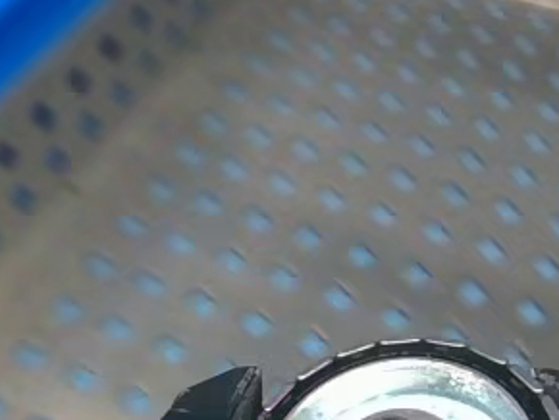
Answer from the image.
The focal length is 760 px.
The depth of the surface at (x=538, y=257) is 21.8 centimeters.
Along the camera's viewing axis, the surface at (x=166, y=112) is 26.3 centimeters out.
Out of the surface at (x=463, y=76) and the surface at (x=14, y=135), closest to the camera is the surface at (x=14, y=135).
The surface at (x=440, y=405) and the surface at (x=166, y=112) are 19.4 centimeters apart.
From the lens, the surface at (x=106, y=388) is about 19.4 centimeters away.
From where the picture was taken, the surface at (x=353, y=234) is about 22.6 centimeters away.
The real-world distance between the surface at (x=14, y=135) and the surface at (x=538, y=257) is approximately 15.7 centimeters.
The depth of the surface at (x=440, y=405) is 8.5 centimeters.
